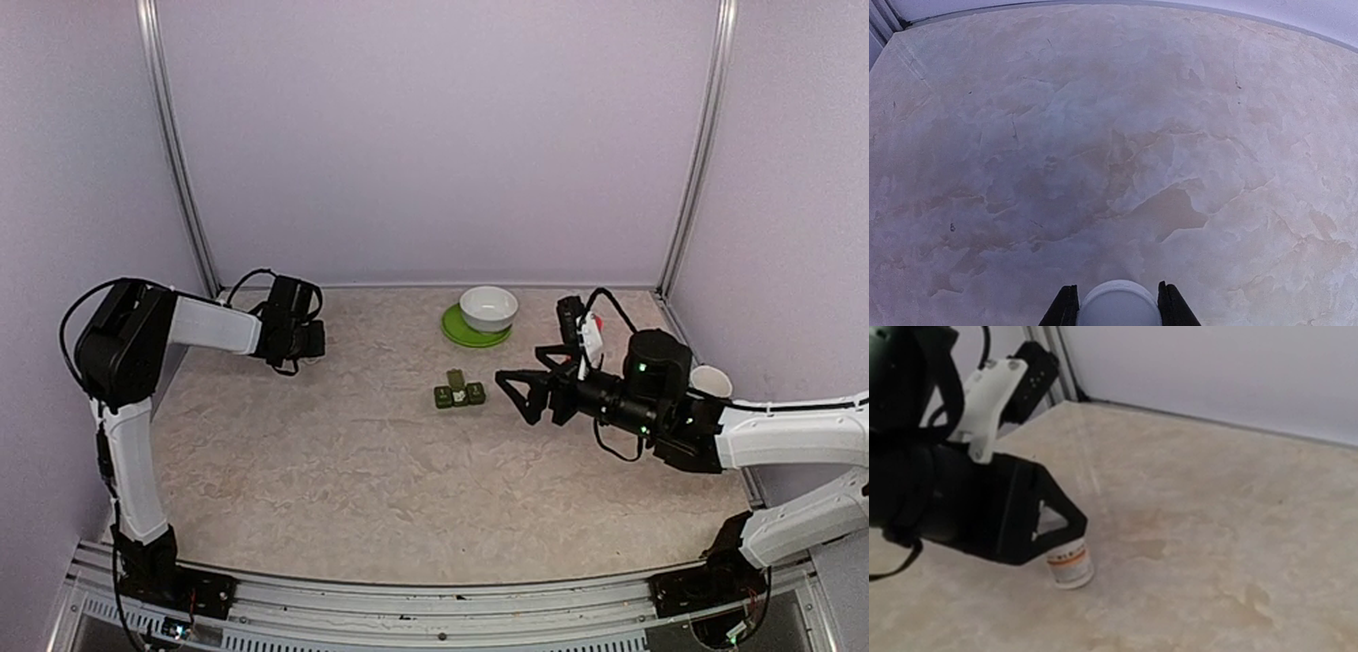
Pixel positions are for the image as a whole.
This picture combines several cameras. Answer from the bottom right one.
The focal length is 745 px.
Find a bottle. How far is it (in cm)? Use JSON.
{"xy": [1069, 563], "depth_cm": 53.9}
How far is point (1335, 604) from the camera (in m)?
0.47
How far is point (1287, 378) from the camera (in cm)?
67.6
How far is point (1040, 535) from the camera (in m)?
0.49
